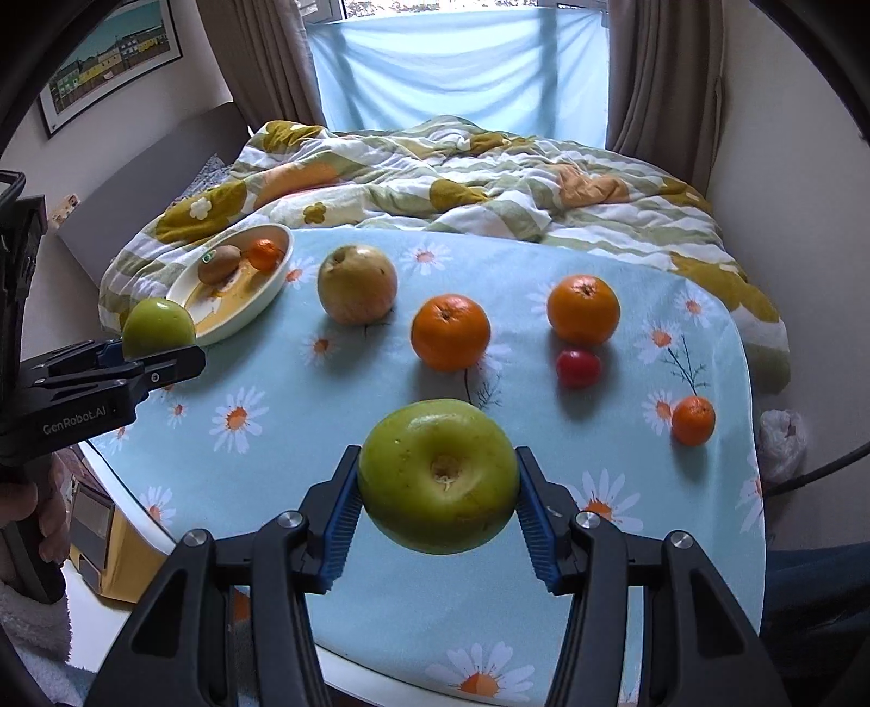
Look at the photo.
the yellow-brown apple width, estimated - 6.7 cm
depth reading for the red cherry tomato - 21.8 cm
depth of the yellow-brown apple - 25.3 cm
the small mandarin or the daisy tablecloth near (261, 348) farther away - the daisy tablecloth
